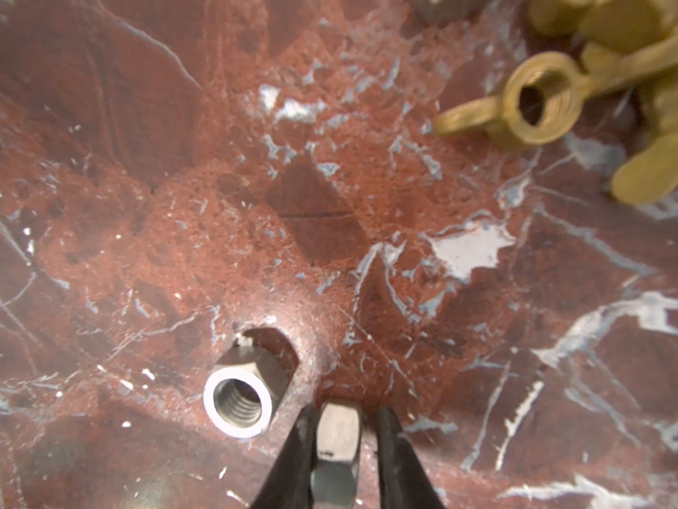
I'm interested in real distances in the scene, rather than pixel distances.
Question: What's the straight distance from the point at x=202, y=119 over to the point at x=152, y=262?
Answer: 4.8 centimeters

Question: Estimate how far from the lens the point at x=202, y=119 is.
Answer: 8.8 centimeters

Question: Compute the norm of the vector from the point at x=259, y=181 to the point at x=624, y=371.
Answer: 12.0 centimeters

